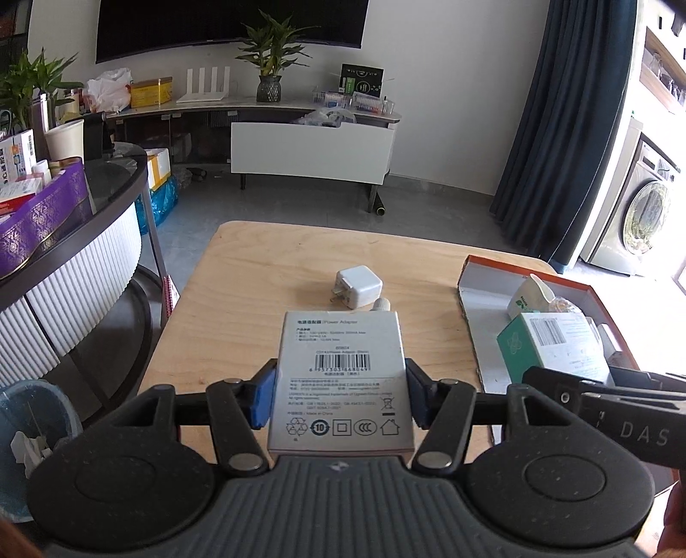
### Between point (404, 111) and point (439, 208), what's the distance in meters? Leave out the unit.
0.519

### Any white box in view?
yep

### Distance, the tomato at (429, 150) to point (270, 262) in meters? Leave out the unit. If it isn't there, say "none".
none

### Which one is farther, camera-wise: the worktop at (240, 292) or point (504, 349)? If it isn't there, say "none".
worktop at (240, 292)

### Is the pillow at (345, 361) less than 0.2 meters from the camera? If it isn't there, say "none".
none

